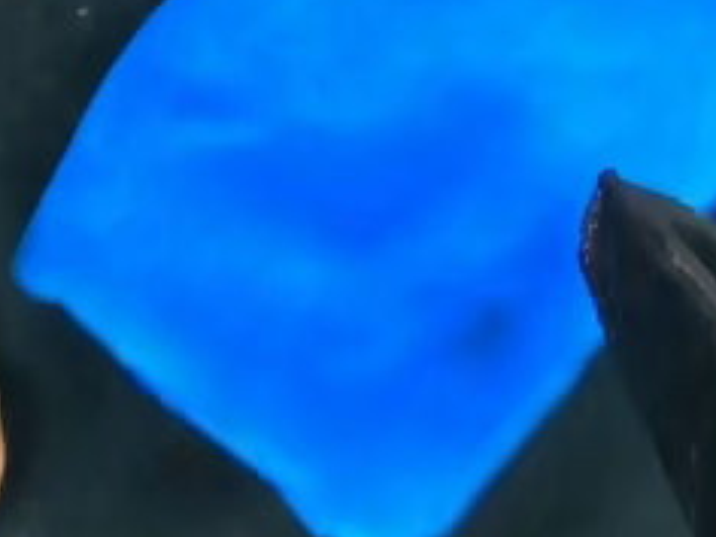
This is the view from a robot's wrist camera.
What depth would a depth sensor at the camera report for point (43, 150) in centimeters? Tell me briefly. Roughly 19.4 cm.
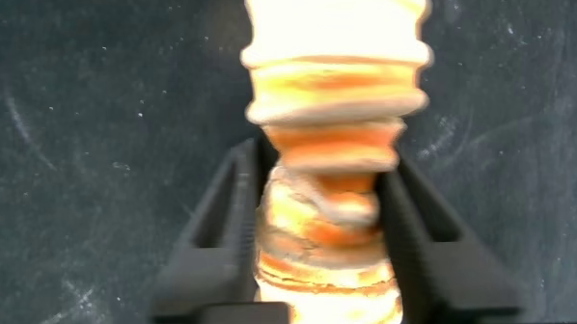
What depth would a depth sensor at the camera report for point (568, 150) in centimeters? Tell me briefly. Roughly 19.3 cm.
